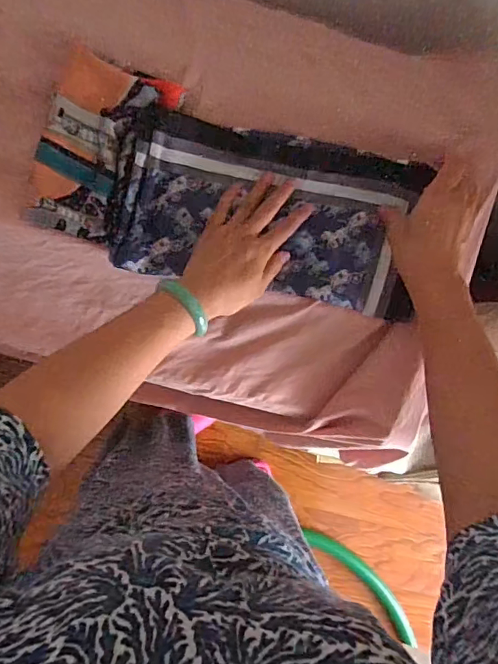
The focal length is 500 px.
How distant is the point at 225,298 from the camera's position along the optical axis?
517mm

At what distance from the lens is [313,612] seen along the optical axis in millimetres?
280

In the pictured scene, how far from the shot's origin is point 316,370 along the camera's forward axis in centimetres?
60.5

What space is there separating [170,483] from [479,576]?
0.362 metres

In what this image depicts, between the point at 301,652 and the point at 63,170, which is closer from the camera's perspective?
the point at 301,652

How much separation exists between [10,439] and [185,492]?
255mm

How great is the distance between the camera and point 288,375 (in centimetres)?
61.1

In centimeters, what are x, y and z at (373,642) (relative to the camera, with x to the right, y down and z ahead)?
(6.6, 16.4, 26.3)

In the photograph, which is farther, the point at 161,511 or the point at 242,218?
the point at 242,218

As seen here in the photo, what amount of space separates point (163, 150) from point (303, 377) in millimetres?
303

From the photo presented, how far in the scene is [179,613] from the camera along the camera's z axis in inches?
9.83

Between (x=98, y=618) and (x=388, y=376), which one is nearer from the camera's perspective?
(x=98, y=618)

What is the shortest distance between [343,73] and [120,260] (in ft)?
1.071

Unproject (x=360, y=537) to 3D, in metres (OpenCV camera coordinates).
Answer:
(0.317, 0.586, 1.423)

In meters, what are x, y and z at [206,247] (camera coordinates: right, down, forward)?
(-0.045, -0.089, 0.526)

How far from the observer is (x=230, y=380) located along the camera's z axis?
0.610 m

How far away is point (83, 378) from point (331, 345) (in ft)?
0.967

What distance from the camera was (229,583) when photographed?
295 mm

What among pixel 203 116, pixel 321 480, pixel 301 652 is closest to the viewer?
pixel 301 652

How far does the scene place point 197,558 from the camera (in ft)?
1.077

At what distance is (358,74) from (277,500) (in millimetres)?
663

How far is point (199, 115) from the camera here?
0.526 meters

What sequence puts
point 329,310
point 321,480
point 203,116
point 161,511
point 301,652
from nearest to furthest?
1. point 301,652
2. point 161,511
3. point 203,116
4. point 329,310
5. point 321,480
